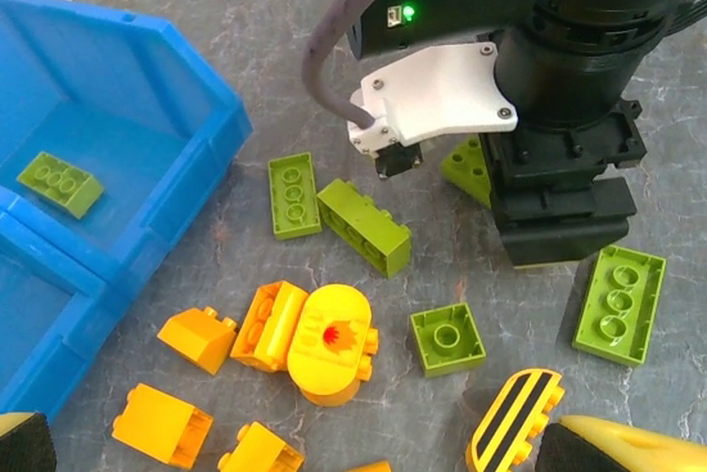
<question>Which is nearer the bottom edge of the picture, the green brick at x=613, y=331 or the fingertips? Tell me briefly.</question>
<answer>The fingertips are nearer the bottom of the picture than the green brick at x=613, y=331.</answer>
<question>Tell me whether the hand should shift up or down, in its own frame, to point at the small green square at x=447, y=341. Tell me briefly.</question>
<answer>You'd move down.</answer>
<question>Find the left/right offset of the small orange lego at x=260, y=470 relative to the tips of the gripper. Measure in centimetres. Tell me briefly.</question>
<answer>I'd say 1.6 cm to the left.</answer>
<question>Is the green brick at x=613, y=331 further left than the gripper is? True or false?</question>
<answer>False.</answer>
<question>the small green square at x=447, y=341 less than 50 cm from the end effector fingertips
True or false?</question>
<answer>True.</answer>
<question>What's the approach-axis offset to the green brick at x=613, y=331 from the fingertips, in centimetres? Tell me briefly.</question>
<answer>About 15.6 cm.</answer>
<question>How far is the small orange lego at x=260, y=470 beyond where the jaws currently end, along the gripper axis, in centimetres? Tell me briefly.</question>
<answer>Looks like 9.8 cm.</answer>
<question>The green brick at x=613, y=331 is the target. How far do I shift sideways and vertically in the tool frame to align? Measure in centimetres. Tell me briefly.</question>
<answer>You'd move 17.0 cm to the right and 8.3 cm down.</answer>
